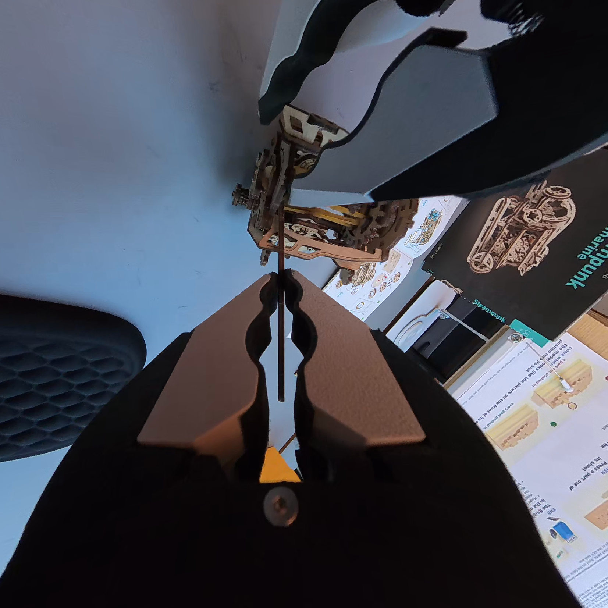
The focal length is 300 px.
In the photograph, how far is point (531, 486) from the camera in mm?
430

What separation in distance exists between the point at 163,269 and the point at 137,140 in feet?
0.262

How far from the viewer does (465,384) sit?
436 millimetres

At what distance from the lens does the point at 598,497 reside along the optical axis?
40.6 cm

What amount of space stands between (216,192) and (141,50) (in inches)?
2.92

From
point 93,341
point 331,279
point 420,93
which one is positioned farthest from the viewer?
point 331,279

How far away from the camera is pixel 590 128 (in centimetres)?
5.6

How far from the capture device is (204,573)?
0.140 feet

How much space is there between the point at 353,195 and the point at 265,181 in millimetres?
66

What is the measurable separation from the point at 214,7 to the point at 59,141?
3.69 inches

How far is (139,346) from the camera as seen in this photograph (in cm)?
20.7

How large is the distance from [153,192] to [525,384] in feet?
1.641

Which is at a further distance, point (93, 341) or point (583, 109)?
point (93, 341)

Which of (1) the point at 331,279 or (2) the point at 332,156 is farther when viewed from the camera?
(1) the point at 331,279

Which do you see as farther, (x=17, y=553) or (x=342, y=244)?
(x=342, y=244)

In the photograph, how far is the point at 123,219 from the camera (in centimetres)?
16.1

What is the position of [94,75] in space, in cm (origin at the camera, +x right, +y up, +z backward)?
(-9.0, 9.8, -12.0)

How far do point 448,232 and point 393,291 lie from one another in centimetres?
10.7

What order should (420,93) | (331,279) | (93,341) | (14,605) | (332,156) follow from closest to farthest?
(14,605) → (420,93) → (332,156) → (93,341) → (331,279)

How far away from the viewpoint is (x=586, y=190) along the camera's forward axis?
0.334m

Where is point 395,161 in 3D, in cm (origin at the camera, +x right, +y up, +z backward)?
(2.6, 4.1, -8.6)

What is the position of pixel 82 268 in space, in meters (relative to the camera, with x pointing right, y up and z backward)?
(-0.129, 0.021, -0.164)

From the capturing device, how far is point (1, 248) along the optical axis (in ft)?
0.444
